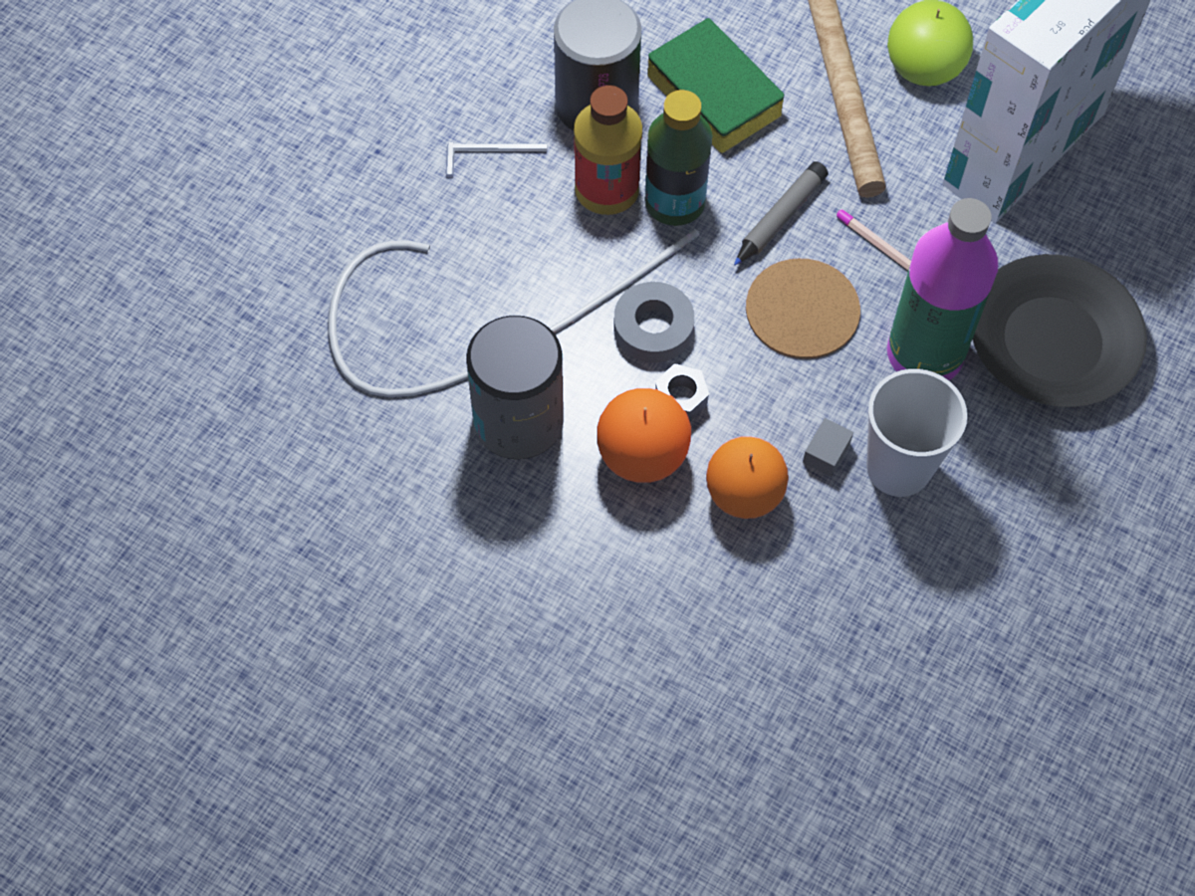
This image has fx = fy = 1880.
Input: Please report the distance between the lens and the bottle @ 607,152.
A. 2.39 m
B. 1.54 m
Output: B.
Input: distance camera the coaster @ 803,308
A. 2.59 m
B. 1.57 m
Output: B.
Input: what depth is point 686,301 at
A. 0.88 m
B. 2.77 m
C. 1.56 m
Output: C.
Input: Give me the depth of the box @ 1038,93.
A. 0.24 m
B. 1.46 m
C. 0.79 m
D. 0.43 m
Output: B.
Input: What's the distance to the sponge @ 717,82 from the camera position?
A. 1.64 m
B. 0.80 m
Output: A.
